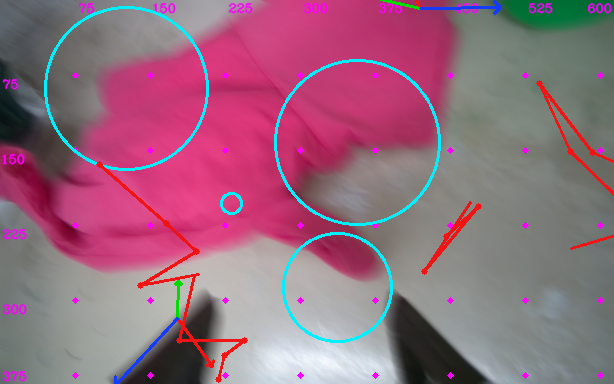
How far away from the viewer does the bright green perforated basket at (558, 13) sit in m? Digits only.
0.13

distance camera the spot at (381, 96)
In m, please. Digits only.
0.15

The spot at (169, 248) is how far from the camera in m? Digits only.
0.20

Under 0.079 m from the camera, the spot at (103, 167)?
Nope.

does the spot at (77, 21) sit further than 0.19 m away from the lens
Yep.

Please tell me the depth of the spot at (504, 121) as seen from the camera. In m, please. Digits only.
0.14

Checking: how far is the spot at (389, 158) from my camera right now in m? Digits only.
0.16

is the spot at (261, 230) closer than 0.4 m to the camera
Yep.

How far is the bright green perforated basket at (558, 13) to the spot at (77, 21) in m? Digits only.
0.61

